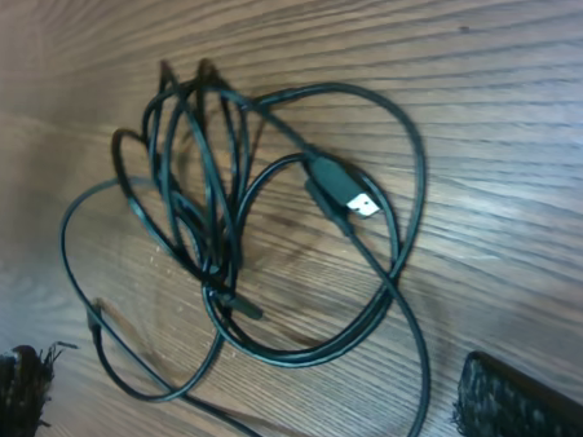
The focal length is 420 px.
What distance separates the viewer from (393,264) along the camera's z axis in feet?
0.710

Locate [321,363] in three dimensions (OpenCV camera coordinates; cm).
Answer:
(1.6, 8.0, 23.2)

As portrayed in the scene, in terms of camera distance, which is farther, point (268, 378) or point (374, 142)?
point (268, 378)

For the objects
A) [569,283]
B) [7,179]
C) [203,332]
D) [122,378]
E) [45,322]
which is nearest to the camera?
[569,283]

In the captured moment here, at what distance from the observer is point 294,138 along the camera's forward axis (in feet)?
0.770

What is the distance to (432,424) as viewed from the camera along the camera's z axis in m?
0.210

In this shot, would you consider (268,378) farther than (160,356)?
No

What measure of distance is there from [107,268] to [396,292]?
0.246m

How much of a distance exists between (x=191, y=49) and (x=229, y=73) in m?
0.042

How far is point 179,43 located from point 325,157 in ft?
0.529

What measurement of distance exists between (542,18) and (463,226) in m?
0.095

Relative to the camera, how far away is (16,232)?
42.7 centimetres

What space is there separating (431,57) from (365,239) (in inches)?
3.81

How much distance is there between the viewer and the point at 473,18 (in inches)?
7.95

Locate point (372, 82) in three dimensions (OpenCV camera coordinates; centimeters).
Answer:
(4.3, -7.3, 22.7)

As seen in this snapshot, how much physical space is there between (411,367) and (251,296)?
10.3cm

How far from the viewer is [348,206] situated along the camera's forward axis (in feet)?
0.734

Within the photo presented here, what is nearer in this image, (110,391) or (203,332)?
(203,332)

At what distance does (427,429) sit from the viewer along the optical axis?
0.211 metres

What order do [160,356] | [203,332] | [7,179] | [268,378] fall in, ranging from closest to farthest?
[268,378] < [203,332] < [160,356] < [7,179]

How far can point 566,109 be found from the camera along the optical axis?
0.184 meters

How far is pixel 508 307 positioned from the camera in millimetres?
194

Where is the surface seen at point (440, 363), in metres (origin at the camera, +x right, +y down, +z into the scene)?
(0.071, 0.070, 0.208)
